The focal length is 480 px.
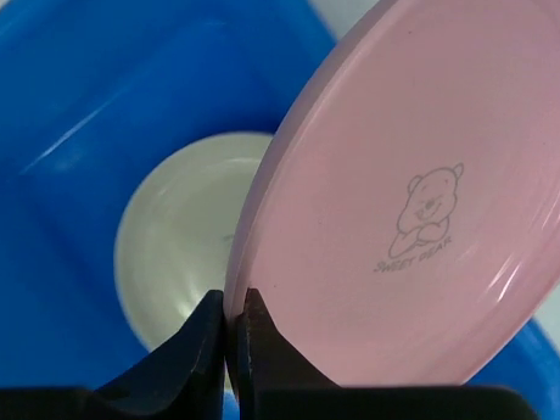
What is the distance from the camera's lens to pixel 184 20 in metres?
0.376

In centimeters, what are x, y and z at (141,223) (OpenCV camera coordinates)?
(-10.7, 1.0, 36.6)

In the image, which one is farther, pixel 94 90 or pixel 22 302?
pixel 94 90

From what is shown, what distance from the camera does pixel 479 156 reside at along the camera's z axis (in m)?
0.185

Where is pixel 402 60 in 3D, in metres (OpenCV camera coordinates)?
(0.034, -0.041, 0.138)

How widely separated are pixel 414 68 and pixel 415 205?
0.053 meters

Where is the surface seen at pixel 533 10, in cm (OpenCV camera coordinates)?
(7.8, -6.2, 15.6)

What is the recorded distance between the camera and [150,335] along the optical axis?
36.6cm

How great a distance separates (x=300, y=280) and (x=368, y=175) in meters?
0.040

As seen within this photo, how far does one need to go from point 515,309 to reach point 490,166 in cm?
7.7

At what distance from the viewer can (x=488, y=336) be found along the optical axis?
0.739 feet

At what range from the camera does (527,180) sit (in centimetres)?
20.6

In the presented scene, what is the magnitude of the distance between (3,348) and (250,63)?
27.9 centimetres

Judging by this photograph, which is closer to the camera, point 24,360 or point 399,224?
point 399,224

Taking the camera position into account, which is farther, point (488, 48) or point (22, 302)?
point (22, 302)

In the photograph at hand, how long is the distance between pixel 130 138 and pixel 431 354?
293mm

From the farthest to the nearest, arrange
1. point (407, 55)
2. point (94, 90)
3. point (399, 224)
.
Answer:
point (94, 90)
point (399, 224)
point (407, 55)

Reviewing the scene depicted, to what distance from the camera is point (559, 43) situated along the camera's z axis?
0.564 ft

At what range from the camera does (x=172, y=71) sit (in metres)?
0.395

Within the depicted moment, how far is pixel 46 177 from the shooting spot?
40.3cm

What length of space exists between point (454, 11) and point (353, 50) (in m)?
0.048

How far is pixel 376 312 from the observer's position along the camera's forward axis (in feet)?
0.639

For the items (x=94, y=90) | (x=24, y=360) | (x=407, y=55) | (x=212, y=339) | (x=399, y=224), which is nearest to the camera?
(x=212, y=339)
